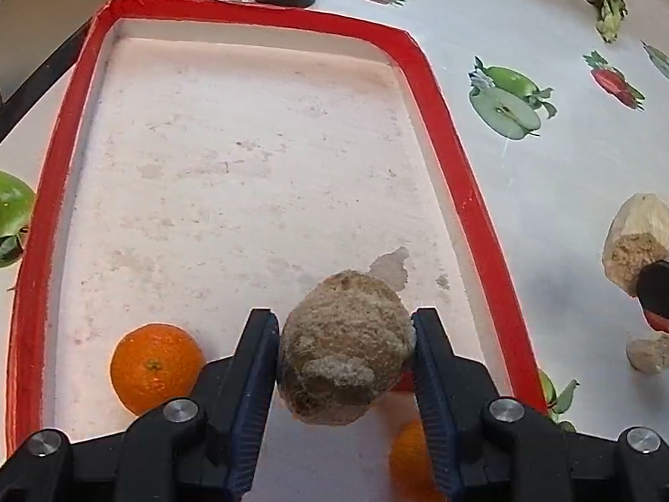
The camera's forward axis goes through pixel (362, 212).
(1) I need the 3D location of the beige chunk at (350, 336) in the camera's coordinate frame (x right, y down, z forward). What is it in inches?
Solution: (0.1, 1.2, 4.1)
